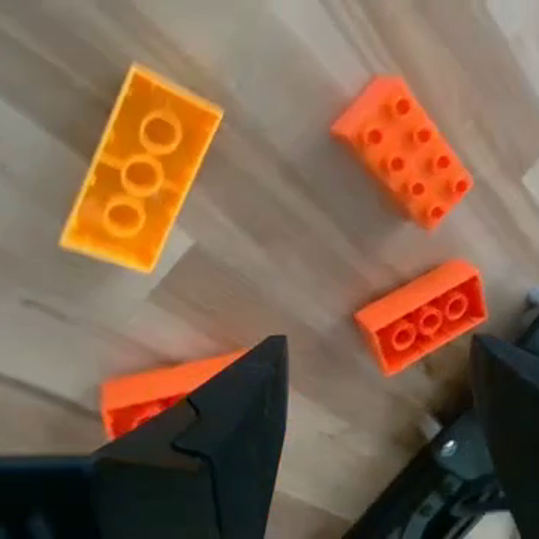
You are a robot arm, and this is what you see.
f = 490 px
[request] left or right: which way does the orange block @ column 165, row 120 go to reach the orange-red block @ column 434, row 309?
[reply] right
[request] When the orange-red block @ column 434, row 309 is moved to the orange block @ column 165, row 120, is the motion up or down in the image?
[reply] up
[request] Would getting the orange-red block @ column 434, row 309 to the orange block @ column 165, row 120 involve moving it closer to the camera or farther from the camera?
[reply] closer
